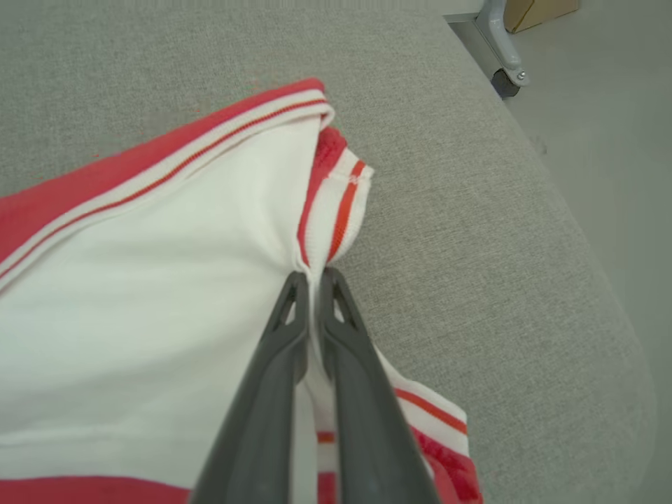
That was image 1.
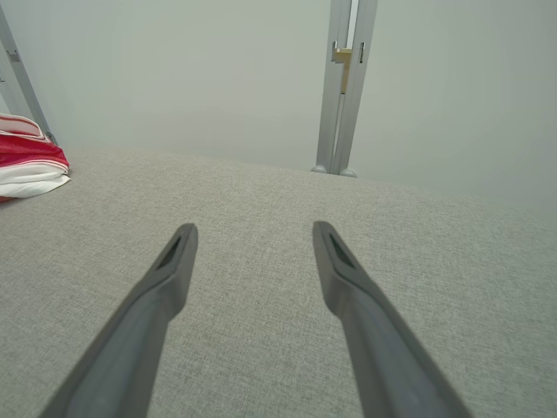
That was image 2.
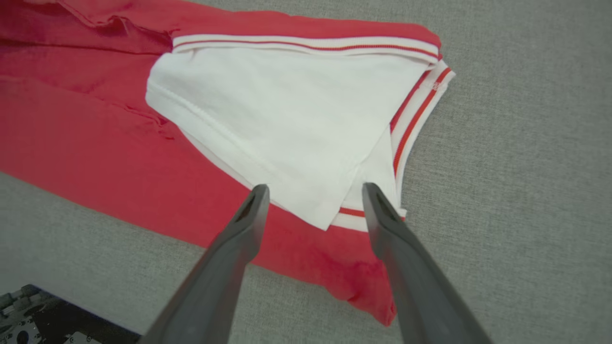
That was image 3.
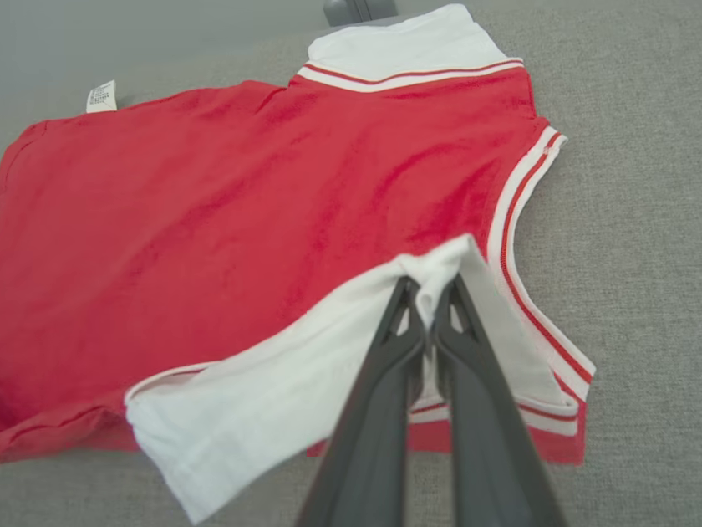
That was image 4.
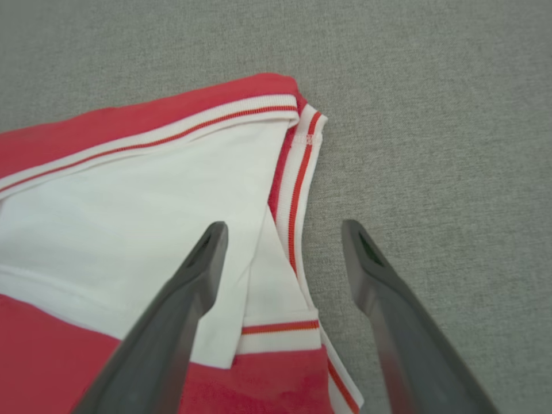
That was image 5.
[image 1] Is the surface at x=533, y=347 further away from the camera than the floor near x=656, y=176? no
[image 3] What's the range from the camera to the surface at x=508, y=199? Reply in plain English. Its depth is about 14.6 centimeters.
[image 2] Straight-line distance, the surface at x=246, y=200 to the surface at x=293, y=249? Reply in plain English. ~9.7 centimeters
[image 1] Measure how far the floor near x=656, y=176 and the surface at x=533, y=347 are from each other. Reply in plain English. Straight line: 75.7 centimeters.
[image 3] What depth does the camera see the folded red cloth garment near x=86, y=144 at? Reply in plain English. I'd estimate 17.4 centimeters.
